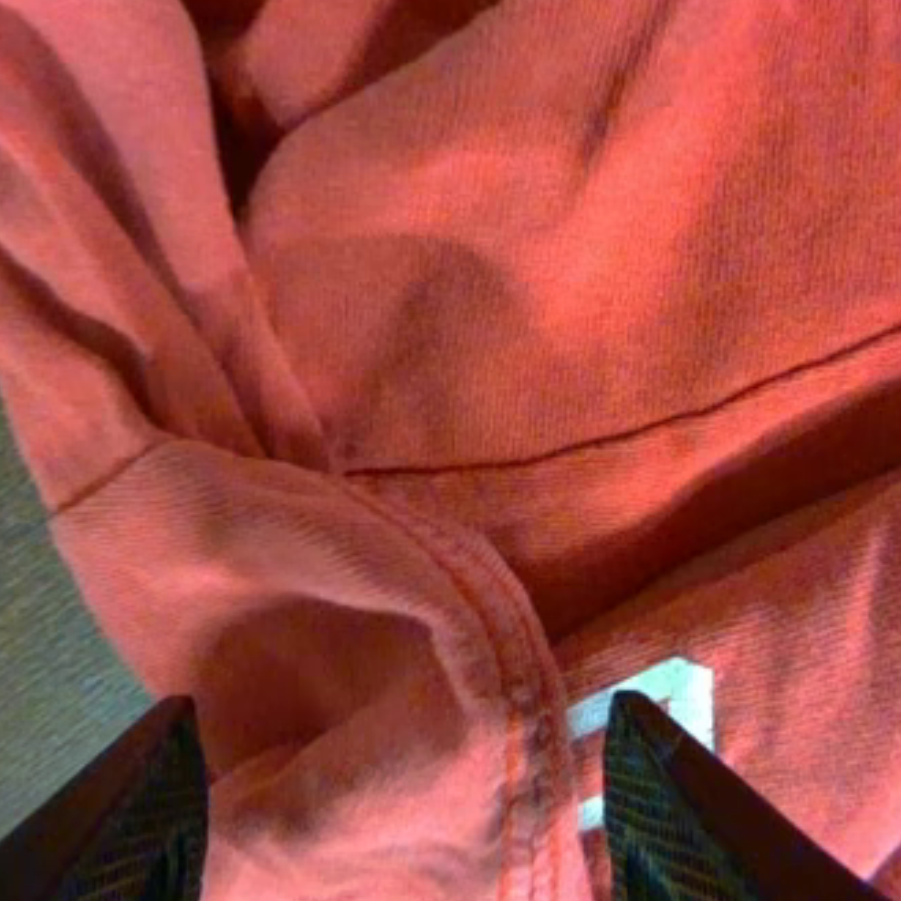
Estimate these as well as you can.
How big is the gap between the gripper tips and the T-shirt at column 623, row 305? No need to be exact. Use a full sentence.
The gap from the gripper tips to the T-shirt is around 2 inches.
